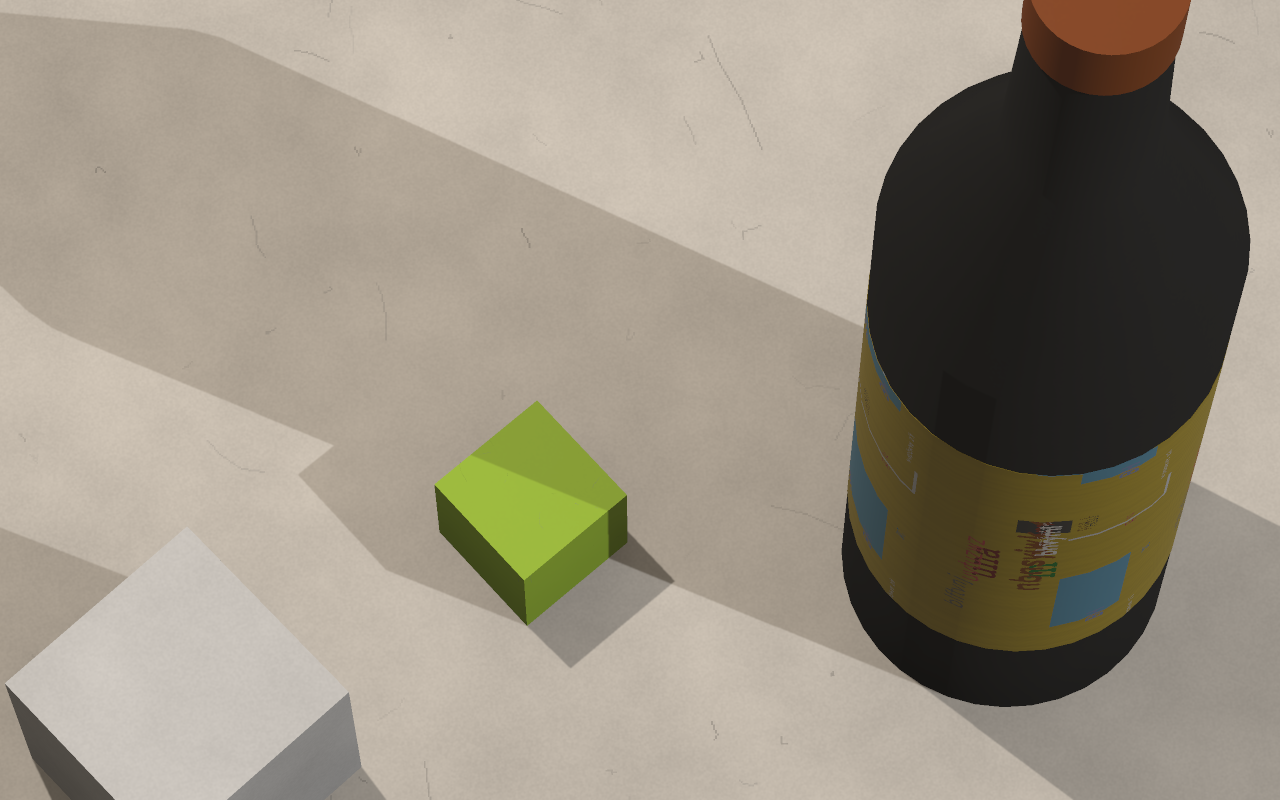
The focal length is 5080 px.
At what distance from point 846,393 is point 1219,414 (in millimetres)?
89

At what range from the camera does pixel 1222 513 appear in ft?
3.947

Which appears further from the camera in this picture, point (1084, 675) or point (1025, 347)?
point (1084, 675)

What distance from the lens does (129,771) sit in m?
1.123

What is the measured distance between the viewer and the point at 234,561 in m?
1.199

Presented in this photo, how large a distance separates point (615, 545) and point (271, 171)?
0.425 feet

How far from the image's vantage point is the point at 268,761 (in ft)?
3.686

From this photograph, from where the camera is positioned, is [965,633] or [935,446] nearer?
[935,446]

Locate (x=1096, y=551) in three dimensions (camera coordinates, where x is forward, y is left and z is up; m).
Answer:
(1.094, -0.098, -0.033)

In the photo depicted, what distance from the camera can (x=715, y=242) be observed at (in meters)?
1.229

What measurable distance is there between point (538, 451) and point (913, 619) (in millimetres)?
96

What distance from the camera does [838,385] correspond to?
1215 mm

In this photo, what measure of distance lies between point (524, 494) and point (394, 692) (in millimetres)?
58

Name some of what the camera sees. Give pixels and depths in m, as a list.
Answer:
- block (184, 694): 1.129 m

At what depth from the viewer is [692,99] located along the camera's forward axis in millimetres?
1244

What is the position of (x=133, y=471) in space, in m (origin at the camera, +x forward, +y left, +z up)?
(1.207, 0.120, -0.017)

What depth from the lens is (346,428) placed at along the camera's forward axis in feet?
3.975

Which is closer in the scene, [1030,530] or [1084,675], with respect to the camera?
[1030,530]
